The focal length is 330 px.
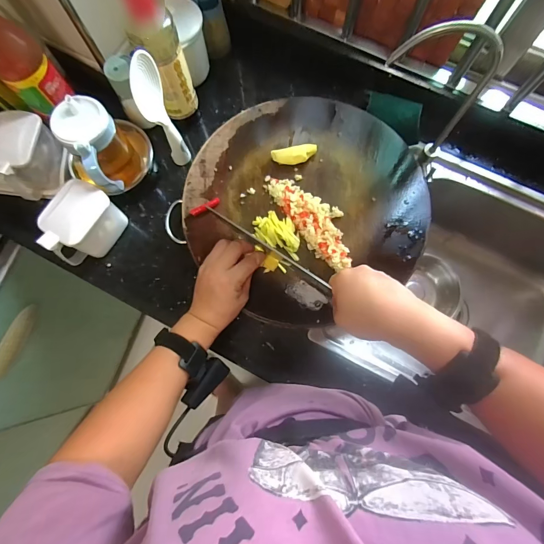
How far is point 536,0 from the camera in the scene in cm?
46.0

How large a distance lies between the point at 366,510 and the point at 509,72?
68.5 centimetres

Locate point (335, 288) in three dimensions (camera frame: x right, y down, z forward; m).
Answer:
(0.068, 0.018, 0.352)

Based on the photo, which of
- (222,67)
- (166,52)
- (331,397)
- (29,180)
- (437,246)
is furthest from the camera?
(437,246)

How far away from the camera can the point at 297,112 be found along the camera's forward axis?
54.6cm

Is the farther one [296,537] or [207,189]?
[207,189]

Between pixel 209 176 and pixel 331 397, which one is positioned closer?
pixel 331 397

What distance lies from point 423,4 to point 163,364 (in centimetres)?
60.0

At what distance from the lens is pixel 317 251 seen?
1.606 ft

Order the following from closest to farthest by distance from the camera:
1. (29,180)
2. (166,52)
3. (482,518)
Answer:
(482,518), (166,52), (29,180)

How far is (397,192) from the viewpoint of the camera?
51.4 cm

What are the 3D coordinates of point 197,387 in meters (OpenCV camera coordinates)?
(-0.098, 0.151, 0.433)

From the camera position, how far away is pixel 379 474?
8.20 inches

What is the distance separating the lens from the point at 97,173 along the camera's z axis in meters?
0.46

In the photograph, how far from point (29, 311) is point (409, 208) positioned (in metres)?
0.78

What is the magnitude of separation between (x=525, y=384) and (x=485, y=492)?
10.5cm

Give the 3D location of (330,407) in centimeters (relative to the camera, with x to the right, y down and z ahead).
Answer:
(6.3, 14.5, 35.4)

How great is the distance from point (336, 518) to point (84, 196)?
1.595 ft

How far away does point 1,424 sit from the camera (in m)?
0.78

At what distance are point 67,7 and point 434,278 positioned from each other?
0.78 m

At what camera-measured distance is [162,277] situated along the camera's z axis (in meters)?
0.55

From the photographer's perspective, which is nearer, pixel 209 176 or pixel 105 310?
pixel 209 176

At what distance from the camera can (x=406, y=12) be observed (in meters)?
0.51
